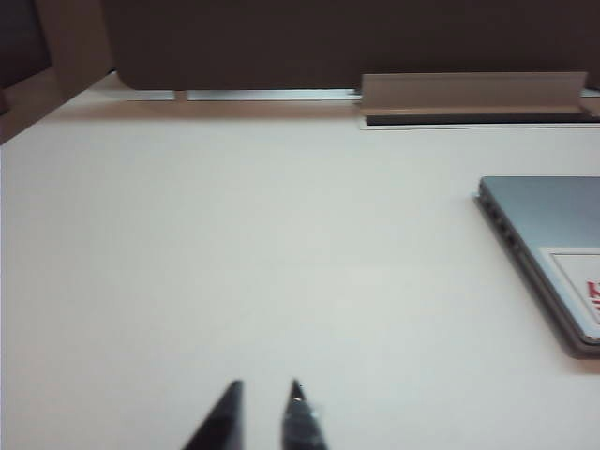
From the viewpoint of this photo, the laptop @ x=545, y=217 is 38.4 cm away.
Relative to the gripper, the laptop @ x=545, y=217 is on the right.
